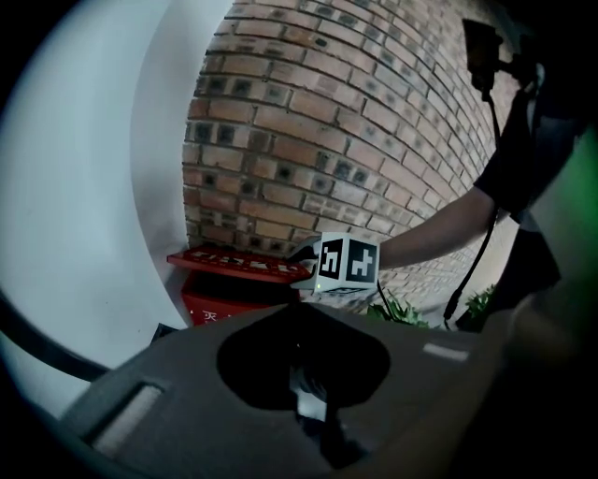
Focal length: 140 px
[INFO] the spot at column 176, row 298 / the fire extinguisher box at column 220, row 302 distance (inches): 9.3
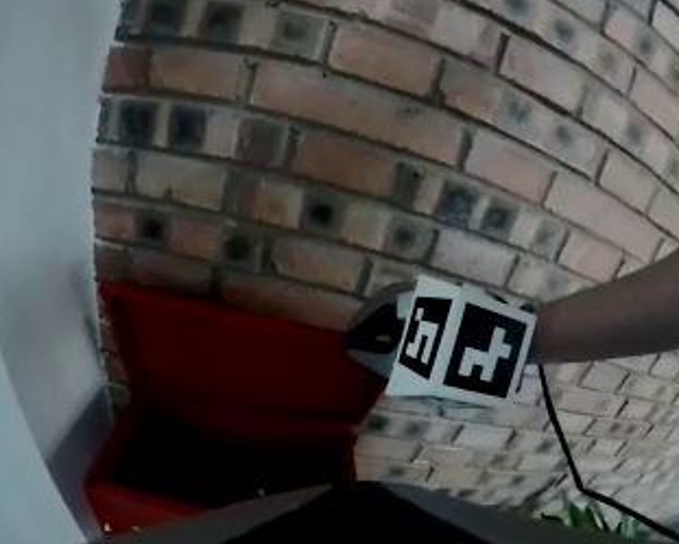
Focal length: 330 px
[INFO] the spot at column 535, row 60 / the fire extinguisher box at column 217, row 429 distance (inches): 26.2
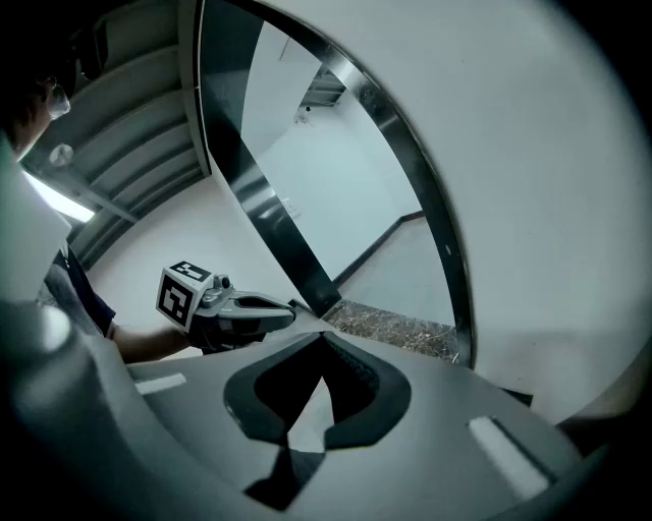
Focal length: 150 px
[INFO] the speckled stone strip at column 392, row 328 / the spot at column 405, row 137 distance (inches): 50.7
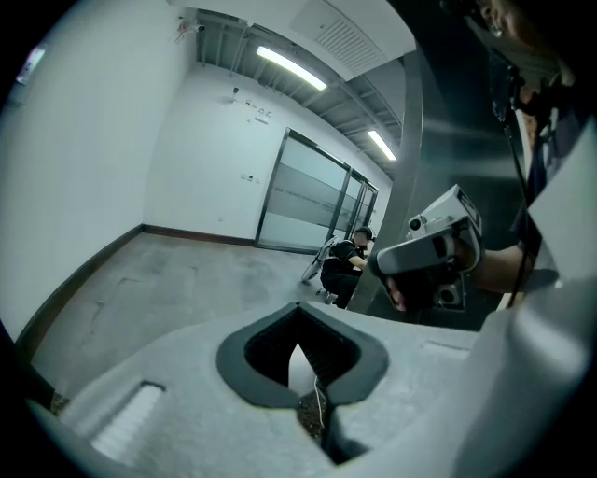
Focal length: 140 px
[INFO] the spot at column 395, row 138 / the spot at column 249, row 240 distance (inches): 152.2
